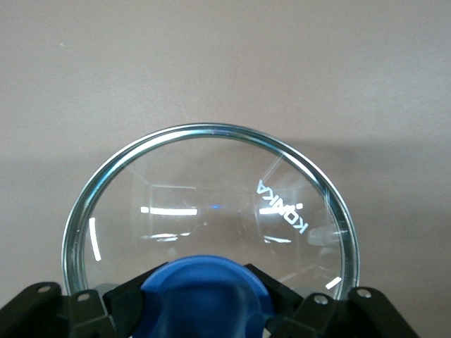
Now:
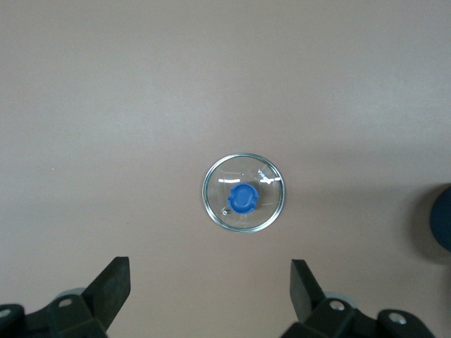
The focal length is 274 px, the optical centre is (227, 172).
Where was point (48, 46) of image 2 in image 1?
out of view
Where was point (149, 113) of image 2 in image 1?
[26, 40]
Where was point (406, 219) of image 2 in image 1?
out of view
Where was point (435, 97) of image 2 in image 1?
out of view
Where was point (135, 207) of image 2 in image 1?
[8, 234]
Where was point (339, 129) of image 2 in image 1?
[424, 71]
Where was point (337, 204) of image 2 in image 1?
[413, 229]
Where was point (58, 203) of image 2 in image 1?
out of view
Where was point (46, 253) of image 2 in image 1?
out of view
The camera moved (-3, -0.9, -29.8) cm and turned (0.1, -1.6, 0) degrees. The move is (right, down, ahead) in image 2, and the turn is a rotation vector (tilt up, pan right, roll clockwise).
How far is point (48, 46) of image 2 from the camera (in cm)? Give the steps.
Same point in image 1: out of view, so can't triangulate
Depth by eye ≈ 57.3 cm
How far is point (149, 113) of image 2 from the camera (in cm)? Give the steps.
Same point in image 1: (26, 40)
Lens distortion: small
Without the rotation = (26, 40) rotated by (-0.1, 1.6, 0) degrees = (38, 43)
Shift in x = 38 - 149 = -111 px
Pixels from centre = 38 - 227 = -189 px
Depth = (focal length × move right - pixels from centre × move ahead) / shift = (274 × (-3) - (-189) × (-29.8)) / (-111) = (-822 - 5632.2) / (-111) = -6454.2 / (-111) = 58.1 cm
